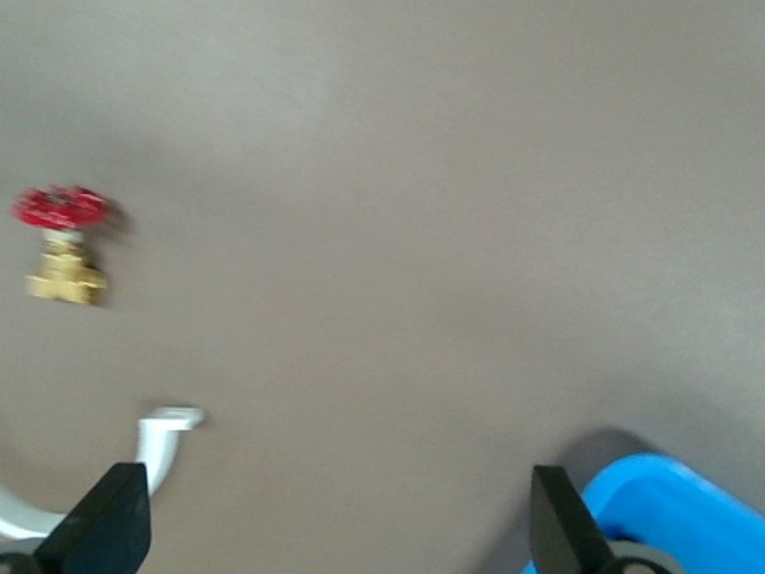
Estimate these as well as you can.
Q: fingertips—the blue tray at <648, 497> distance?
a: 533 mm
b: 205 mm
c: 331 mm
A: c
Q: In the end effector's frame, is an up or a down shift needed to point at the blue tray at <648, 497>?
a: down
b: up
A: a
